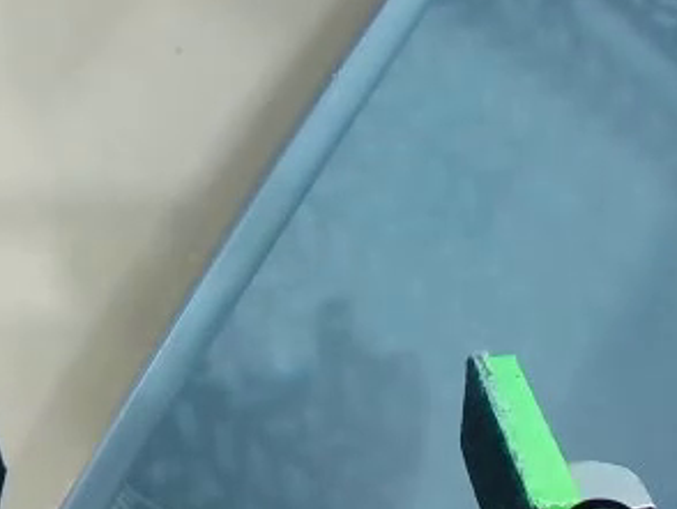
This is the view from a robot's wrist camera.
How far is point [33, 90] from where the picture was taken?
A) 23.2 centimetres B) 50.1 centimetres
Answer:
A)
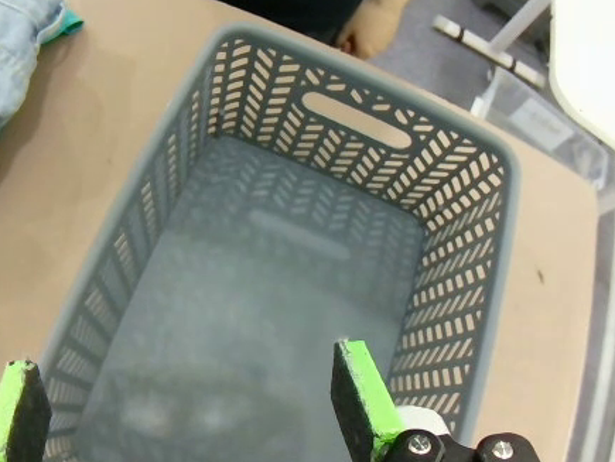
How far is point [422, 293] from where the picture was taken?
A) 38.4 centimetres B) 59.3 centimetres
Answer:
A)
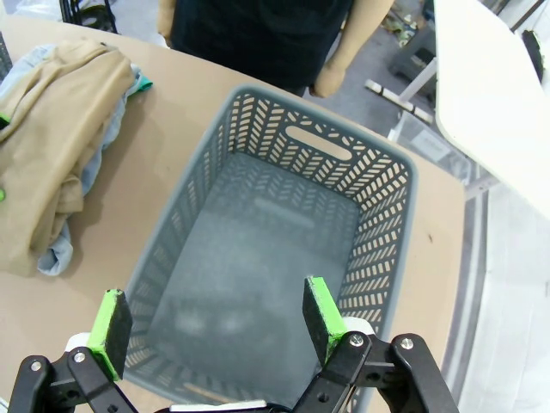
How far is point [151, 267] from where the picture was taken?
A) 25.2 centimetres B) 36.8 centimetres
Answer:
A)
